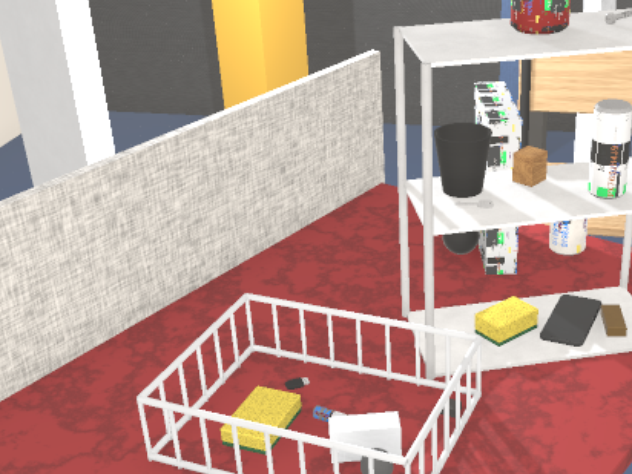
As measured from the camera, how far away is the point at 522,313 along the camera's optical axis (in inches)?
58.19

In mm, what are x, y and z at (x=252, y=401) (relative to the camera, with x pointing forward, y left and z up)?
(1348, 88, -229)

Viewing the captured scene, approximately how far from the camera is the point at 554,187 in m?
1.413

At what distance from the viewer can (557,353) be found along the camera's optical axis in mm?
1435

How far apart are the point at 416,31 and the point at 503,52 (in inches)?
6.34

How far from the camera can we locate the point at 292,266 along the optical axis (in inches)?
69.32

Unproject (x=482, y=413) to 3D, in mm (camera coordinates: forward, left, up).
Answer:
(1327, -232, -246)

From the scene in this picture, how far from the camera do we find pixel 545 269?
168.5cm

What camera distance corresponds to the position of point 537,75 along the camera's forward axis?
2.714 metres

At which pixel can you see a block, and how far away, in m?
(529, 166), 1.408 m

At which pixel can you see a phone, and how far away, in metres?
(571, 319), 1.503 metres

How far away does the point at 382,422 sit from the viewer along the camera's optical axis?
4.075 feet

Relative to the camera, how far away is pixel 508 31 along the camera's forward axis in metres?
1.319

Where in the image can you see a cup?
(462, 157)
